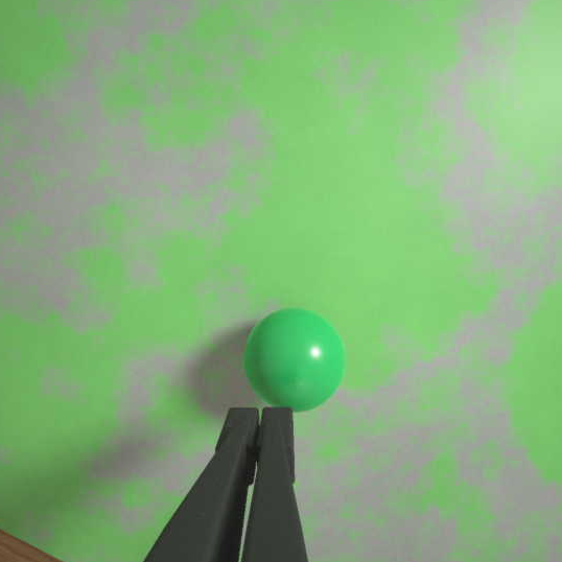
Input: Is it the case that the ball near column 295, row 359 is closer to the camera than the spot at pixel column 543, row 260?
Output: Yep.
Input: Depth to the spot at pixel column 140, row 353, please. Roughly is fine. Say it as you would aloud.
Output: Sixteen centimetres.
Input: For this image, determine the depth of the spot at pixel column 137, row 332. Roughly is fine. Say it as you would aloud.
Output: Sixteen centimetres.
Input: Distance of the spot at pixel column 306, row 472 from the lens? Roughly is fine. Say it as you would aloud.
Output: Seventeen centimetres.
